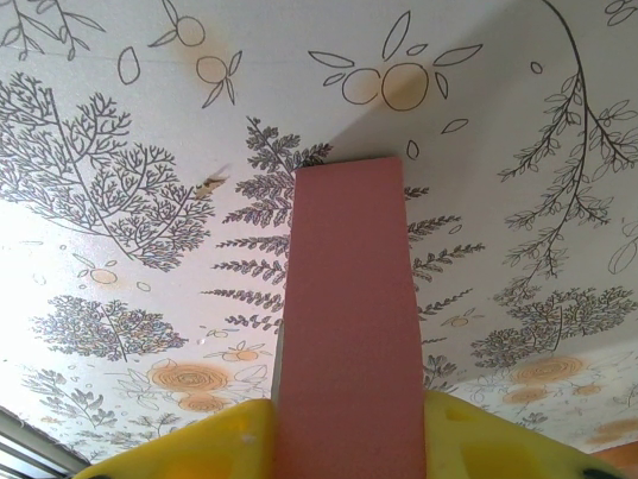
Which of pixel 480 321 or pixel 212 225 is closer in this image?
pixel 212 225

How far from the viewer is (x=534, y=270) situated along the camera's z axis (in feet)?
0.557

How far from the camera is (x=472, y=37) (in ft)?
0.320

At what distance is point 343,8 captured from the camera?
9.2 centimetres

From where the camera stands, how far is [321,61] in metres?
0.101

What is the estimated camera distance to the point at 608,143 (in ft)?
0.398

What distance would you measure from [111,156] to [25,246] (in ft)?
0.181

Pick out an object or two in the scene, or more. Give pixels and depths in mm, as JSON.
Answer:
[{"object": "pink box", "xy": [347, 320], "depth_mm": 92}]

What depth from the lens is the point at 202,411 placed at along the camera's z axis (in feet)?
0.937

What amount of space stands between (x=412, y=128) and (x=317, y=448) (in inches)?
3.07

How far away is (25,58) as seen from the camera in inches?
3.93

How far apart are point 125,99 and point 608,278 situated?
0.179 metres

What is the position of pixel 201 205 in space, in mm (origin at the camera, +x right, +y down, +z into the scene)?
(-34, -10, 137)

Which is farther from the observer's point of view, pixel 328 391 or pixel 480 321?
pixel 480 321

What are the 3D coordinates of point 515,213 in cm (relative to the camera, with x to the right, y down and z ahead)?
(6.2, -0.8, 14.4)

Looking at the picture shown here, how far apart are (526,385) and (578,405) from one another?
71 millimetres

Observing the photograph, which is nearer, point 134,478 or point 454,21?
point 134,478

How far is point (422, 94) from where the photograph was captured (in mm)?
109
